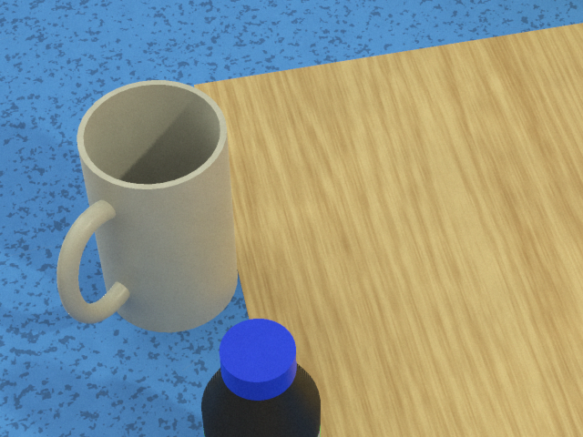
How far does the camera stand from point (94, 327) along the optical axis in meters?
0.703

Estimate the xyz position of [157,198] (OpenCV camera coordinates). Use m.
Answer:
(-0.061, -0.009, 0.620)

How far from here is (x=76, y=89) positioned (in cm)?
81.3

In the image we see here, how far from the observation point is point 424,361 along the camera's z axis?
0.686 m

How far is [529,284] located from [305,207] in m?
0.128

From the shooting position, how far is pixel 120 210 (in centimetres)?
63.1

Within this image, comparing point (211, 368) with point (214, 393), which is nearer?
point (214, 393)

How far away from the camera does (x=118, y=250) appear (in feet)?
2.157

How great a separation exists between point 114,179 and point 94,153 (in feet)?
0.153

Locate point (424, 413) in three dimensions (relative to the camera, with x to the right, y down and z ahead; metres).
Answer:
(0.065, 0.095, 0.667)

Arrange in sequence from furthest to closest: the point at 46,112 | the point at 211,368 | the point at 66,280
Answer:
the point at 46,112 > the point at 211,368 > the point at 66,280

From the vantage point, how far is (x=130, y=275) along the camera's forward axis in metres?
0.669

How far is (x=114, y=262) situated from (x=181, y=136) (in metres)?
0.071

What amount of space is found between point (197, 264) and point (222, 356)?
0.136 meters

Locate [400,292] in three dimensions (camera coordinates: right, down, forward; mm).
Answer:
(57, 39, 713)

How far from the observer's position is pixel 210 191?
63.6 cm

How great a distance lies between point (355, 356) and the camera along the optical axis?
2.259ft

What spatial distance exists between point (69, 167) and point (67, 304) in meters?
0.150

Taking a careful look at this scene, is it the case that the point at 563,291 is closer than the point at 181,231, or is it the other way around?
the point at 181,231

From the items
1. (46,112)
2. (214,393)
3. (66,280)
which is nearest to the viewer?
(214,393)

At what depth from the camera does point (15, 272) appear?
72.6 centimetres

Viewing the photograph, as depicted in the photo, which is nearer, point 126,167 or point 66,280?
point 66,280

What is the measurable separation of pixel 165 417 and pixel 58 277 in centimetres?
9.1
